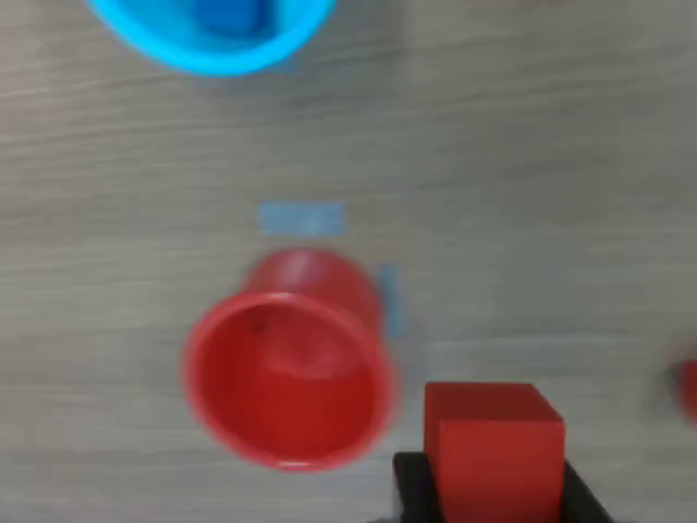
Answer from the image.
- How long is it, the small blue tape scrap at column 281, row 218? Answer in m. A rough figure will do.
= 0.05
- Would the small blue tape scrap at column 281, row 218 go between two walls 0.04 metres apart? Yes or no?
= Yes.
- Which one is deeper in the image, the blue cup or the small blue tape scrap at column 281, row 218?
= small blue tape scrap
